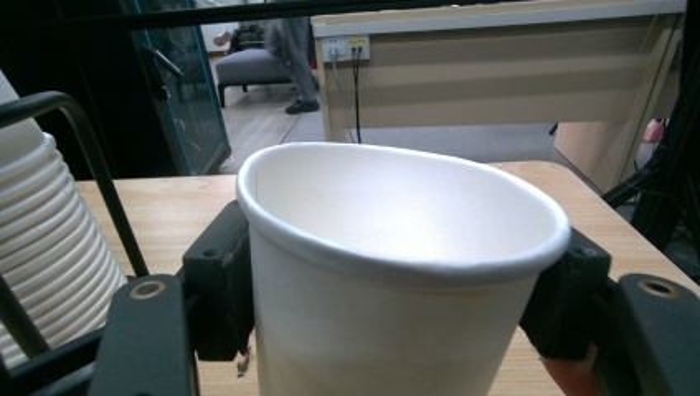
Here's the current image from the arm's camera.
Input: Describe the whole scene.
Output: A dark two-fingered gripper holds a white cup above a light wooden table, with a stack of similar white cups at the left. Behind the table are a beige desk or partition with a power outlet, a glass-sided dark cabinet, and a grey seat. A person's leg and dark shoe are visible near the seat.
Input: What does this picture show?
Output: A gripper is holding an empty-looking white cup over a wooden table in an indoor room.
Input: Of the two, the surface at (65,225) and the surface at (385,322), which one is farther back?
Output: The surface at (65,225)
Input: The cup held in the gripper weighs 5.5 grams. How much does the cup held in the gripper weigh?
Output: 5.5 grams
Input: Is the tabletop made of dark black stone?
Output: No, it looks like light wood.
Input: Compare the depth of the surface at (271,93) and the cup at pixel (395,273); which is closer to the camera?
Output: The cup at pixel (395,273)
Input: Give me the direct distance from the surface at (385,322) to the cup at pixel (395,273). [centimetres]
Output: 0.9 cm
